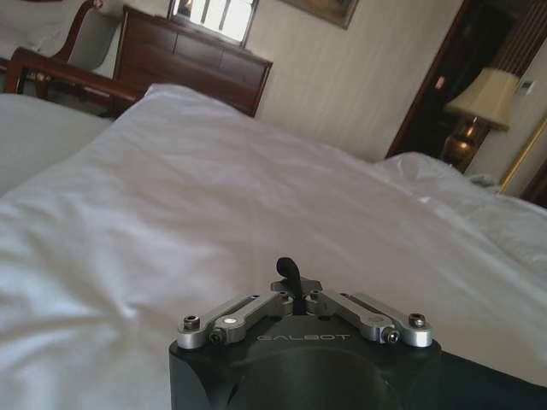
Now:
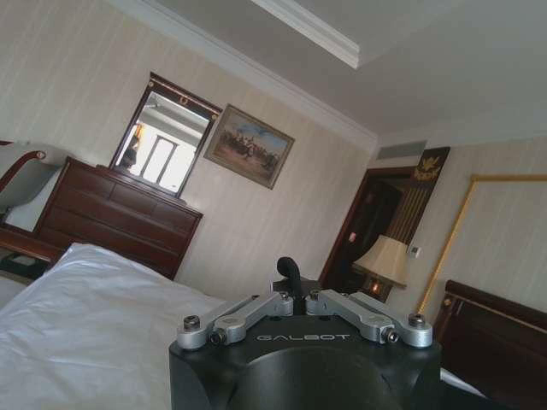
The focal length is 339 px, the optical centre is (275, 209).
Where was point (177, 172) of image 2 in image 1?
[239, 18]
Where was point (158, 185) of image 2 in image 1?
[221, 34]
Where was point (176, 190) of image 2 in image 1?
[240, 38]
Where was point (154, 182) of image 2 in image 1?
[216, 30]
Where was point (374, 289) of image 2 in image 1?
[468, 133]
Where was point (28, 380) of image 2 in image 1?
[148, 166]
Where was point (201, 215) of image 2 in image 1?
[270, 64]
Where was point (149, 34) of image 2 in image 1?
out of view
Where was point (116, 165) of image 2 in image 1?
[174, 14]
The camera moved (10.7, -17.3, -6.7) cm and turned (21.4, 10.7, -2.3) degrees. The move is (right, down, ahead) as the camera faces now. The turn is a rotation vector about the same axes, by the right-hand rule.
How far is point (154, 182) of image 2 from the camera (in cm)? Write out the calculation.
In image 1: (216, 30)
Lens distortion: small
With the camera's turn undone = (216, 30) rotated by (-21.4, -10.7, 2.3) degrees = (163, 163)
Disparity in y = 163 − 182 = -19 px
Pixels from centre = 163 − 209 = -46 px
Depth = (focal length × move down − pixels from centre × move ahead) / disparity = (339 × (-17.3) − (-46) × (-6.7)) / (-19) = (-5864.7 − 308.2) / (-19) = -6172.9 / (-19) = 324.9 cm
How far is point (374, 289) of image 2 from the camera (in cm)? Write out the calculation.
In image 1: (468, 133)
Lens distortion: small
With the camera's turn undone = (468, 133) rotated by (-21.4, -10.7, 2.3) degrees = (390, 268)
Disparity in y = 268 − 289 = -21 px
Pixels from centre = 268 − 209 = 59 px
Depth = (focal length × move down − pixels from centre × move ahead) / disparity = (339 × (-17.3) − 59 × (-6.7)) / (-21) = (-5864.7 − (-395.3)) / (-21) = -5469.4 / (-21) = 260.4 cm
